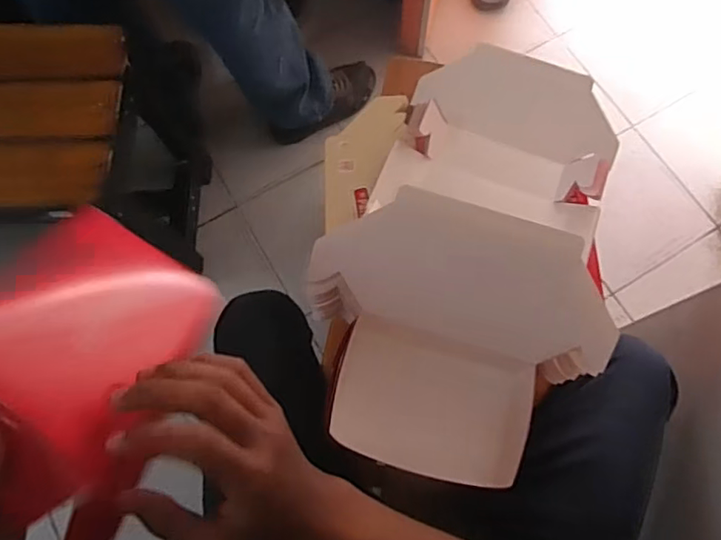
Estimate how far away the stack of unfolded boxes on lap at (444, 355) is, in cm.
49.9
